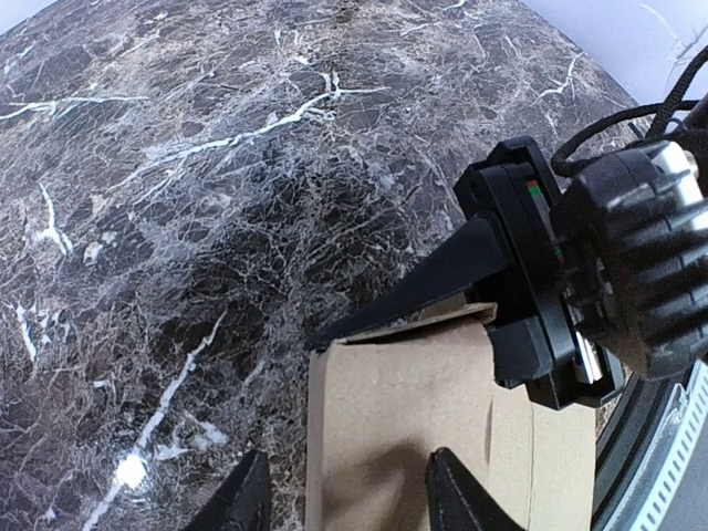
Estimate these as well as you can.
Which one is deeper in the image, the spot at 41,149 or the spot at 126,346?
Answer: spot at 41,149
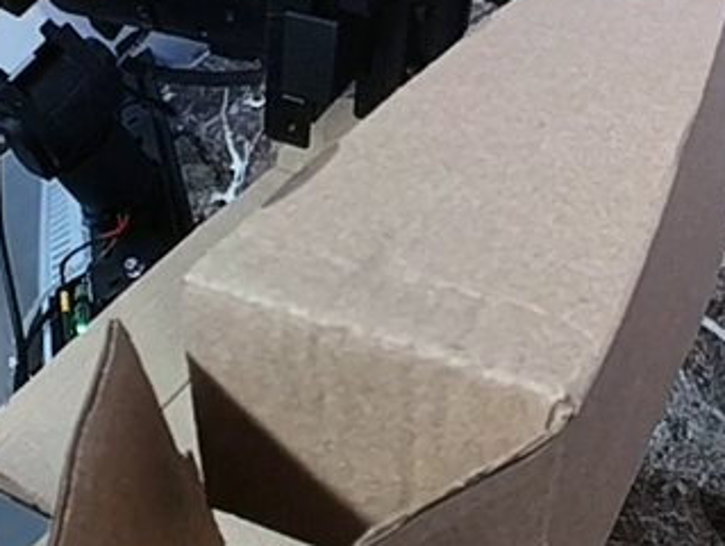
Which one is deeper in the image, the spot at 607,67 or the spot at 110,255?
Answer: spot at 110,255
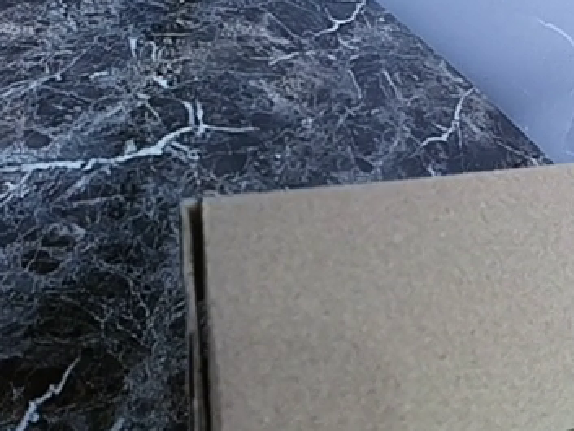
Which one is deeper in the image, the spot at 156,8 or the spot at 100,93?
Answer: spot at 156,8
